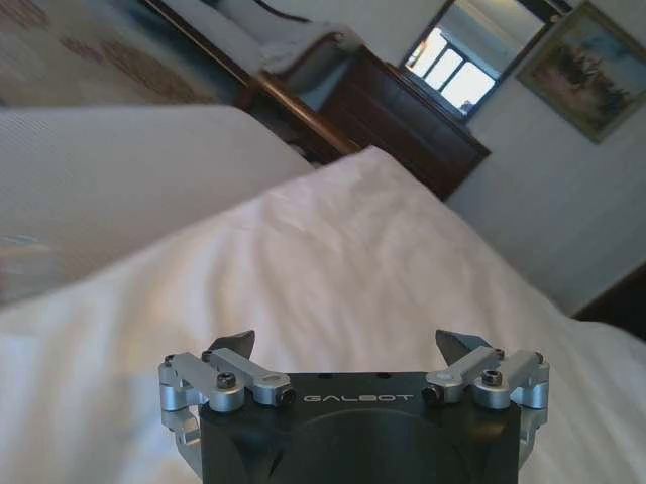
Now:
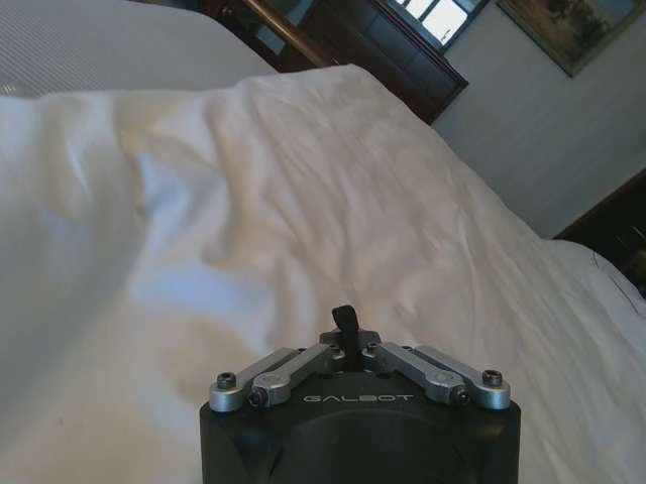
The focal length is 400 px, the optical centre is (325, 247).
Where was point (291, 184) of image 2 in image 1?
[290, 346]
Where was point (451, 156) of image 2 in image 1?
[471, 241]
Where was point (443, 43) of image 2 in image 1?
[465, 114]
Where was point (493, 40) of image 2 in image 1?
[514, 110]
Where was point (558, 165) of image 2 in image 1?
[588, 230]
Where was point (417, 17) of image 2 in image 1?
[437, 88]
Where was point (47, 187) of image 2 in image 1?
[33, 457]
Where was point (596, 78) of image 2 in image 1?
[621, 145]
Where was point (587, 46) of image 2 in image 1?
[611, 116]
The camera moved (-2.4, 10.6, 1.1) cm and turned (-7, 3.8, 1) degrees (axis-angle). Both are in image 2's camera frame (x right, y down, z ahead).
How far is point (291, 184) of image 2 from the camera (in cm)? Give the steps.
Same point in image 1: (290, 346)
Lens distortion: small
With the camera's turn undone = (290, 346) rotated by (7, -3.8, -1) degrees = (265, 297)
Shift in y = 297 - 184 = 113 px
Pixels from centre = 297 - 247 = 50 px
Depth = (focal length * move down - pixels from centre * move ahead) / shift = (400 * 10.6 - 50 * 1.1) / 113 = (4240 - 55) / 113 = 4185 / 113 = 37.0 cm
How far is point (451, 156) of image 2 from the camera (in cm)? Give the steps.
Same point in image 1: (471, 241)
Lens distortion: small
With the camera's turn undone = (471, 241) rotated by (7, -3.8, -1) degrees = (442, 190)
Shift in y = 190 - 156 = 34 px
Pixels from centre = 190 - 247 = -57 px
Depth = (focal length * move down - pixels from centre * move ahead) / shift = (400 * 10.6 - (-57) * 1.1) / 34 = (4240 - (-62.7)) / 34 = 4302.7 / 34 = 126.5 cm
